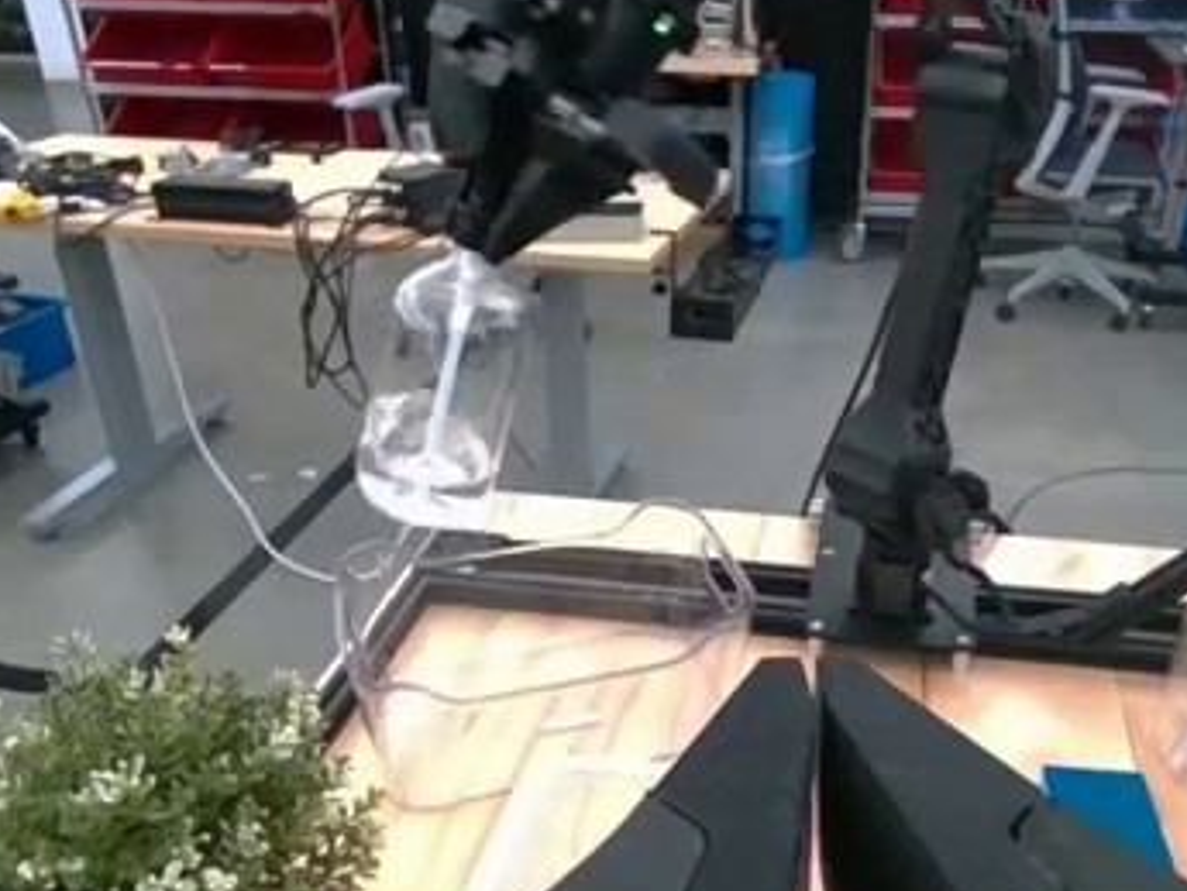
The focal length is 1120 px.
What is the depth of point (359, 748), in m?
0.732
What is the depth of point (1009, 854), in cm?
6.7
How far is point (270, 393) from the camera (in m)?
3.332
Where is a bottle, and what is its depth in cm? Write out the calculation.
Location: (455, 338)
Edge pixels: (410, 525), (473, 253)
Apparent size = √((473 - 410)² + (525 - 253)²) = 279 px
True size ≈ 14.5 cm
Depth = focal length × true size / apparent size = 1120 × 14.5 / 279 = 58.2 cm
